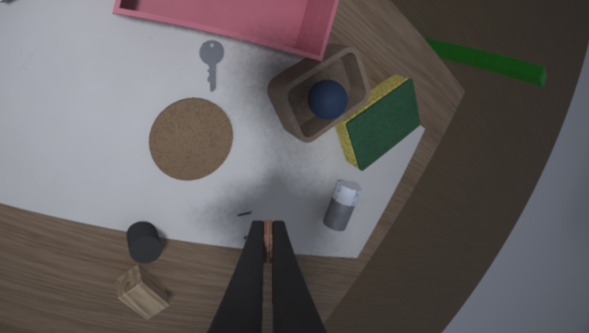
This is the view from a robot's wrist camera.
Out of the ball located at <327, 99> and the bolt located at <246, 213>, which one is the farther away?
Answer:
The bolt
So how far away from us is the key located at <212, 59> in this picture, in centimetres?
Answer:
29.2 centimetres
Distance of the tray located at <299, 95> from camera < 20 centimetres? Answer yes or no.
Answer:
No
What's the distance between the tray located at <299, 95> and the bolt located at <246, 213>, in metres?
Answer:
0.147 metres
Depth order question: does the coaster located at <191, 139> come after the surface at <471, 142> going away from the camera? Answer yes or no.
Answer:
No
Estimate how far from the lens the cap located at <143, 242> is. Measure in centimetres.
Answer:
30.3 centimetres
